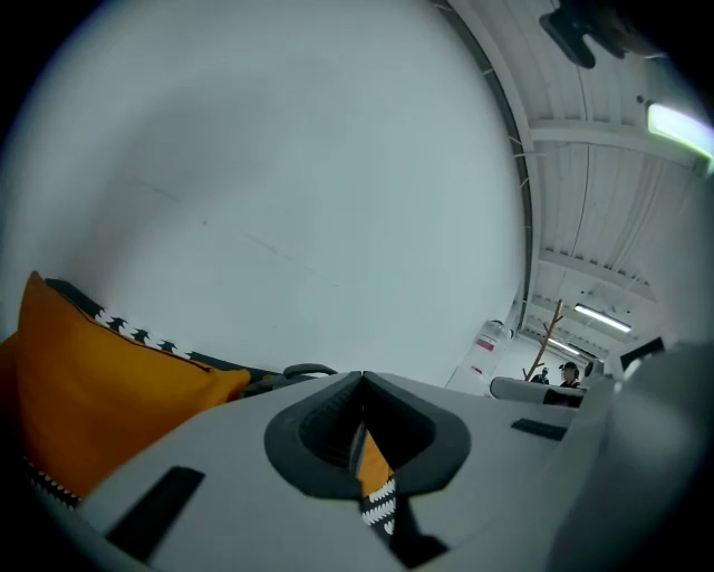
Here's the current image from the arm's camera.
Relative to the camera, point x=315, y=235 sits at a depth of 381 millimetres.
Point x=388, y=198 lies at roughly 461 millimetres from the camera.
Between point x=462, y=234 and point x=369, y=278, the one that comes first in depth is point x=369, y=278.
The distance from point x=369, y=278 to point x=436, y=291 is 388 millimetres.
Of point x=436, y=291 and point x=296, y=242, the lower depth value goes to point x=296, y=242.
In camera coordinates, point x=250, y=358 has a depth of 367 millimetres.
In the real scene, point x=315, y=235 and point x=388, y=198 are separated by 251 millimetres, point to point.
